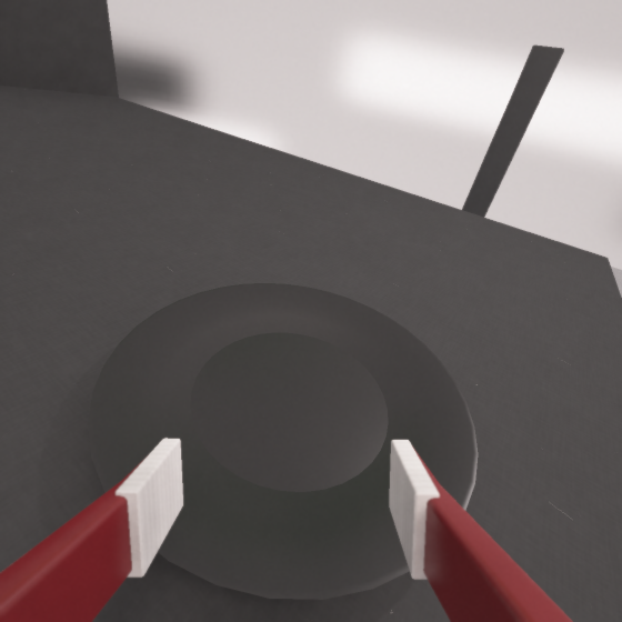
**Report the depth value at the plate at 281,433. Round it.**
9 inches

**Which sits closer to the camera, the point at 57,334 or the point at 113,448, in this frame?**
the point at 113,448

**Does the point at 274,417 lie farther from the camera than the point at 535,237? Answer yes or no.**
no

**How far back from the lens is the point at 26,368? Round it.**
9 inches

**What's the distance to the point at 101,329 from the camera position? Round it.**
11 inches

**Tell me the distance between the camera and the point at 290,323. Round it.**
12 inches

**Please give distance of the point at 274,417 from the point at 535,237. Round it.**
32 inches

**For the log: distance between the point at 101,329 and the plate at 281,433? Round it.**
7 inches

